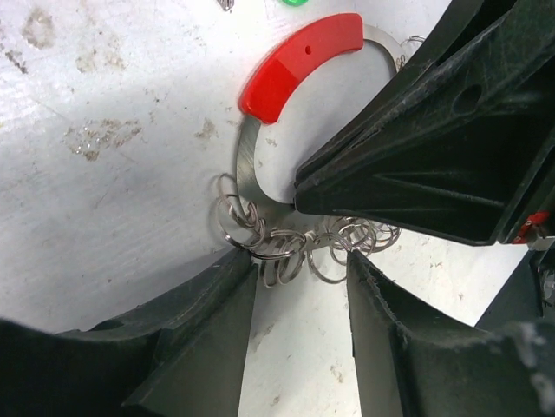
Tell me the distance between the point at (219, 297) and the point at (24, 54). I need it in cm. Digits only. 8.6
The point at (249, 379): how much farther than the point at (24, 54)? I need it in cm. Digits only. 5.1
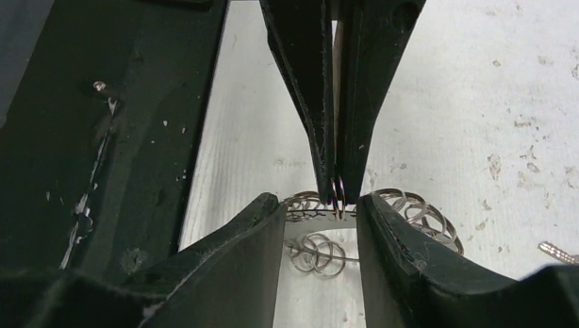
Tell me the distance between the point at (179, 57) and the point at (120, 255). I need it in cm. Digits only. 15.7
The point at (179, 57): how much farther than the point at (528, 327)? I need it in cm. Digits only. 30.3
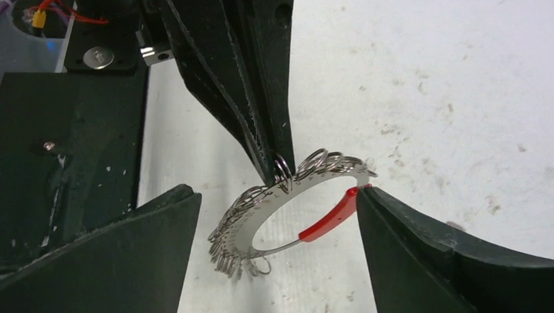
Tell me the distance between the point at (58, 211) and the point at (474, 158). I need it in cm. Digits only. 41.4
The point at (471, 95): how much farther than the point at (136, 168)? I need it in cm. Digits only. 9.8
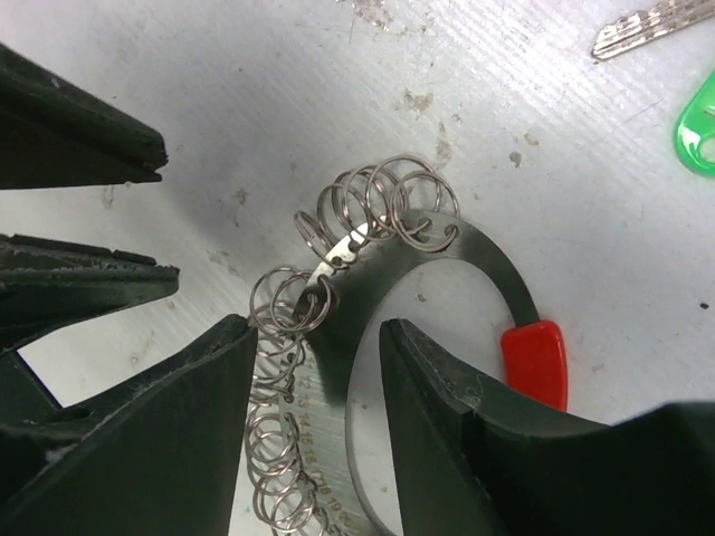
Tell me the distance between the point at (257, 47) and the point at (245, 63). I need it in cm. Digits only. 0.7
The point at (203, 216): how much farther than the point at (404, 426)? I need it in cm. Digits only. 7.6
